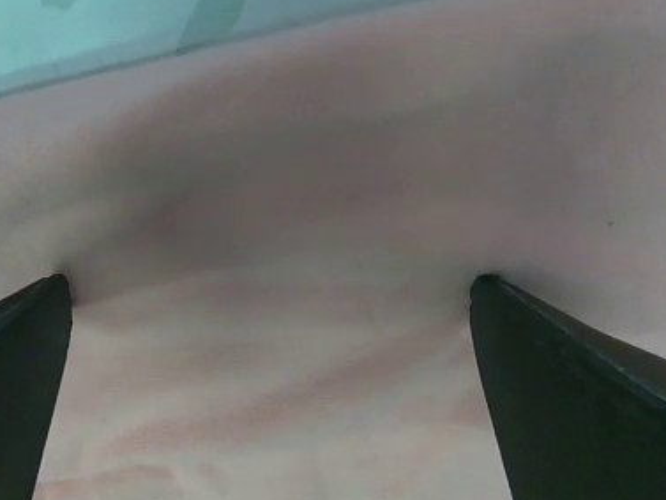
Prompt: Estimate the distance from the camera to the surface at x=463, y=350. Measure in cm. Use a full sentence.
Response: The picture puts the surface at x=463, y=350 at a depth of 16.6 centimeters.

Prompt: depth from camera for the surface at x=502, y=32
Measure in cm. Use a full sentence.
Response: Looking through the camera, the surface at x=502, y=32 is about 12.2 centimeters away.

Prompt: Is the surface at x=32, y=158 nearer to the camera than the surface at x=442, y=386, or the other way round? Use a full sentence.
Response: Checking the surface at x=442, y=386 against the surface at x=32, y=158, the one with less depth is the surface at x=32, y=158.

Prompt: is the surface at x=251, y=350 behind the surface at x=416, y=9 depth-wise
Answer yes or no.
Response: Yes.

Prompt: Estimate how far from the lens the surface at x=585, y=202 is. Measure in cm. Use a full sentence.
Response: By my estimate, the surface at x=585, y=202 is 14.2 centimeters from the camera.

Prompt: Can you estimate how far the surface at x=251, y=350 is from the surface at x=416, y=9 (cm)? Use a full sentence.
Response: The distance from the surface at x=416, y=9 to the surface at x=251, y=350 is 8.7 centimeters.

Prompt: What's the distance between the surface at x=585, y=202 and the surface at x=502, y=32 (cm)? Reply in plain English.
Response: Straight-line distance, the surface at x=585, y=202 to the surface at x=502, y=32: 4.0 centimeters.

